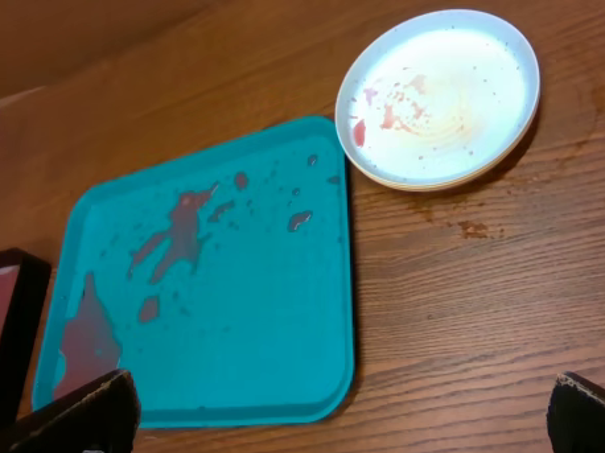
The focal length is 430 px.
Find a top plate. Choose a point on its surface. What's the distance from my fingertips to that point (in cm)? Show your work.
Where the fingertips would meet: pixel (339, 393), depth ≈ 9.5 cm
Top plate: pixel (437, 95), depth ≈ 40.5 cm
Forward = object depth - fingertip depth = 40.5 - 9.5 = 31.0 cm
Right of the fingertips ≈ 9.2 cm
Down from the fingertips ≈ -16.8 cm
Straight-line distance = √(forward² + right² + down²) = √(31.0² + 9.2² + (-16.8)²) = 36.4 cm
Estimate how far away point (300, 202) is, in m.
0.441
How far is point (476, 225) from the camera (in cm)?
36.0
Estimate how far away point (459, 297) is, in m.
0.346
